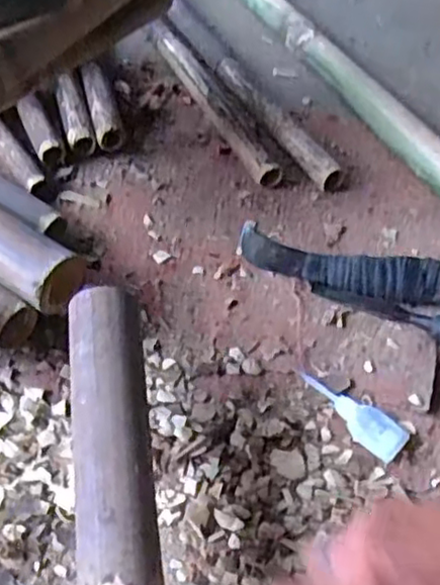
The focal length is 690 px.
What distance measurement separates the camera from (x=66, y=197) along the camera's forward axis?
69.8 cm

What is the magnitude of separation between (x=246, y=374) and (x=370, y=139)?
0.35 m

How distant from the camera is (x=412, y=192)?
749mm

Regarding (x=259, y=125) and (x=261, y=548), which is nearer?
(x=261, y=548)

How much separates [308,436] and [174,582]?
156 millimetres

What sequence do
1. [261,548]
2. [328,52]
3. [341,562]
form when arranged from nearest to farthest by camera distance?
[341,562] → [261,548] → [328,52]

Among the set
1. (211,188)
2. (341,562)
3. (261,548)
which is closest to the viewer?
(341,562)

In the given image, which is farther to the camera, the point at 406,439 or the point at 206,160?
the point at 206,160

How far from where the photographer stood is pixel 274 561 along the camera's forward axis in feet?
1.62

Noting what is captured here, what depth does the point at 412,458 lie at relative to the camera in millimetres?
556

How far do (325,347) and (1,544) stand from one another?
0.31 meters

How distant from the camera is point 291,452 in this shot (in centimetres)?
54.7

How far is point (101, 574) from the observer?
38.6cm

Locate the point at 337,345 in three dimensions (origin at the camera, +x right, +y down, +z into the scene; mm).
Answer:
(103, 47, 614)

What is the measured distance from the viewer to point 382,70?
0.89 m

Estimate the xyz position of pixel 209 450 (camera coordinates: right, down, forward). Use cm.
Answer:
(-0.8, 12.4, 54.0)

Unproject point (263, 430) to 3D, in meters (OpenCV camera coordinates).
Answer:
(0.034, 0.109, 0.545)

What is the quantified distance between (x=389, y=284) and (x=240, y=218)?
16.3 centimetres

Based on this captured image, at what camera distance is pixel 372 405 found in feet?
1.88

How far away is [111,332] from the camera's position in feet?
1.55

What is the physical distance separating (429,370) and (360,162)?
0.28m

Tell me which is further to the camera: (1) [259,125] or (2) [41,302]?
(1) [259,125]

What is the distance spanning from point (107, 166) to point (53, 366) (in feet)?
0.83
